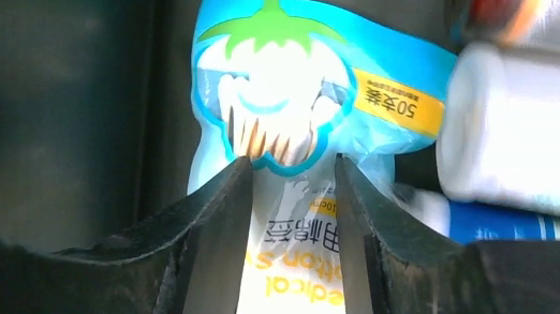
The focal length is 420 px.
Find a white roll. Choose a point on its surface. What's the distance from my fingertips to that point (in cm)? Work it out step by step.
Where the fingertips would meet: at (293, 167), depth ≈ 14.9 cm
White roll: at (542, 132), depth ≈ 10.8 cm
Forward = object depth − fingertip depth = 10.8 − 14.9 = -4.1 cm
Right of the fingertips ≈ 6.5 cm
Down from the fingertips ≈ -1.4 cm
Distance = √(forward² + right² + down²) = √((-4.1)² + 6.5² + (-1.4)²) = 7.8 cm
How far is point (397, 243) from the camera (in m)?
0.074
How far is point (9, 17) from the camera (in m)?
0.091
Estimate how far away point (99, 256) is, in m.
0.065
